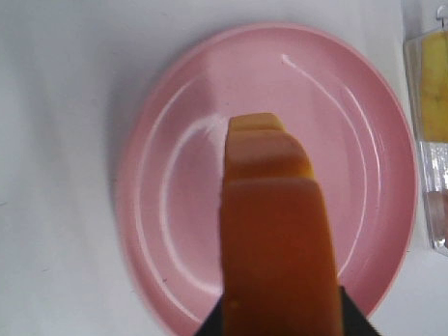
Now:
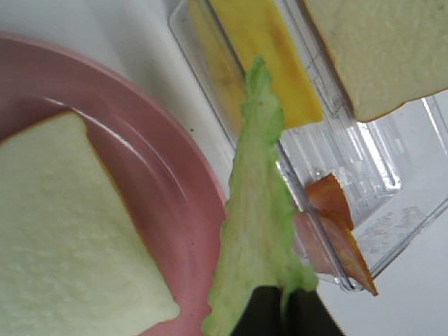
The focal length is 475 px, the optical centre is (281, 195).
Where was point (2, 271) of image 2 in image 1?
hidden
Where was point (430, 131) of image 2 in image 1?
out of view
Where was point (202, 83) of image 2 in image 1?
[412, 93]
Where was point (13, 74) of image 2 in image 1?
[321, 63]
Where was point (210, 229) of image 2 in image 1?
[398, 198]
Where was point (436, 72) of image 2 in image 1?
out of view
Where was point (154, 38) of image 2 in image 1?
[392, 53]
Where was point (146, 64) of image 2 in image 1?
[383, 71]
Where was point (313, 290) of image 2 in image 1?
on the gripper
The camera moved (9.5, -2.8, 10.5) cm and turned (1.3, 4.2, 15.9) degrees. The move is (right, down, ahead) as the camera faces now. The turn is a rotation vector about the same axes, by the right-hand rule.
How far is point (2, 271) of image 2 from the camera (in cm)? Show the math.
In image 1: hidden, so can't triangulate
Depth by eye ~ 18.7 cm
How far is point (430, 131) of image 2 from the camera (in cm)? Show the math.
In image 1: out of view, so can't triangulate
Depth by eye ~ 33.5 cm
